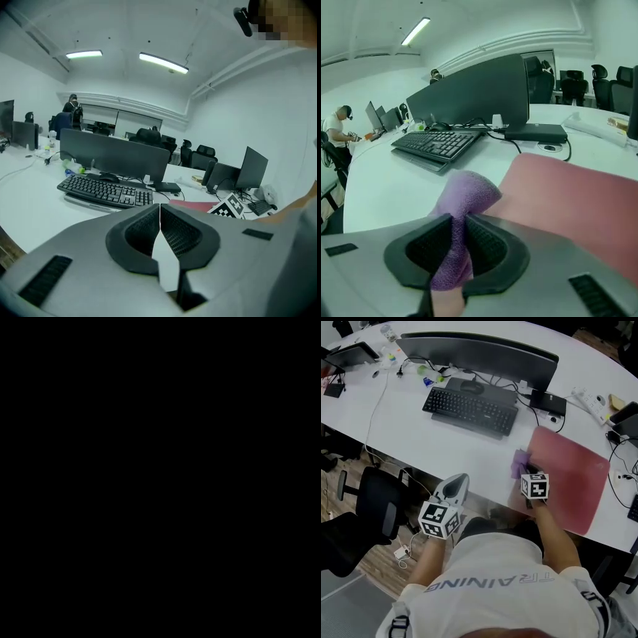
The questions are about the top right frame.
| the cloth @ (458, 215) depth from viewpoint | 9.6 cm. |
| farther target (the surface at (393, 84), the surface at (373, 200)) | The surface at (393, 84). |
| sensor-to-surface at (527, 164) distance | 22.6 cm. |
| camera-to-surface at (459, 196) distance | 10.4 cm. |
